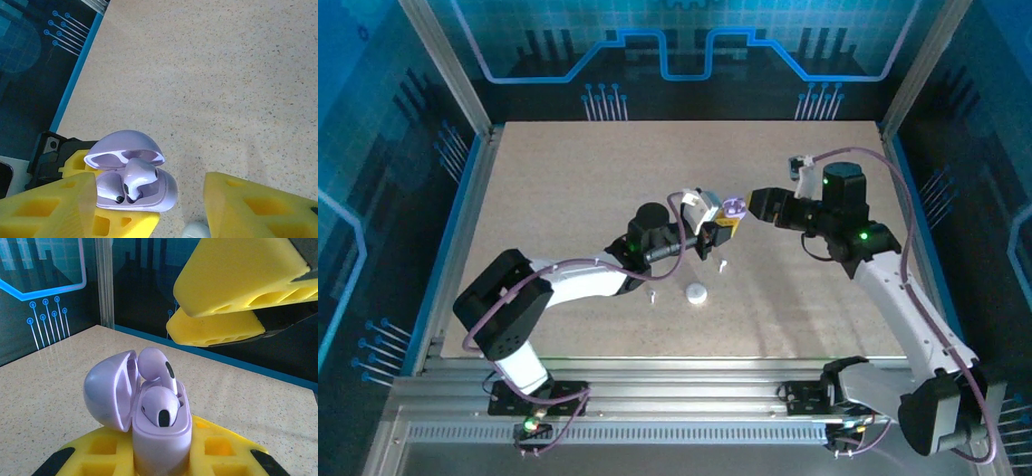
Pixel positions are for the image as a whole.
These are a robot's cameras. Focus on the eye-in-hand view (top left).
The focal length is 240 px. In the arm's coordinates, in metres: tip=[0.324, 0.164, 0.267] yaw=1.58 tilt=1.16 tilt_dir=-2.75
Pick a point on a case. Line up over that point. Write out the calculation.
Case: at (151, 193)
Going straight down, the gripper lands at: (302, 220)
Error right in the image ≈ -0.017 m
Error up in the image ≈ 0.001 m
Image right, in the arm's axes = (cos(yaw), sin(yaw)) = (cos(1.58), sin(1.58)) = (-0.009, 1.000)
Image up, in the arm's axes = (-sin(yaw), cos(yaw)) = (-1.000, -0.009)
Move = error right × image right + error up × image up = -0.017 × (-0.009, 1.000) + 0.001 × (-1.000, -0.009) = (-0.001, -0.017) m
New position = tip + move = (0.324, 0.164) + (-0.001, -0.017) = (0.323, 0.147) m
Distance to move = √((-0.001)² + (-0.017)²) = 0.017 m
Lined up before the move (within 0.02 m)? 0.017 < 0.02, so yes
